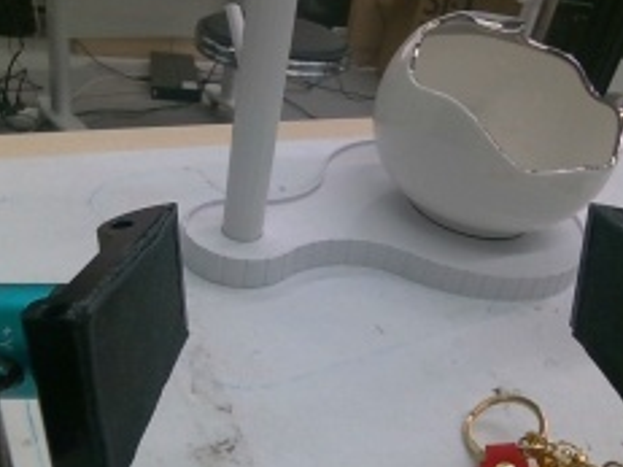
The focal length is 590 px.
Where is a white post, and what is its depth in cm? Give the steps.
Location: (260, 55)
Edge pixels: (237, 73), (285, 79)
Size in the image = √((285 - 237)² + (79 - 73)²) = 48 px
Real size ≈ 2.0 cm
Depth = focal length · real size / size in the image = 590 · 2.0 / 48 = 24.6 cm
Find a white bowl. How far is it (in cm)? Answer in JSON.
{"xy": [449, 147], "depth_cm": 28.6}
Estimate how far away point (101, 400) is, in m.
0.072
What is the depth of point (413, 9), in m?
2.497
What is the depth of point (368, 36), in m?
2.806
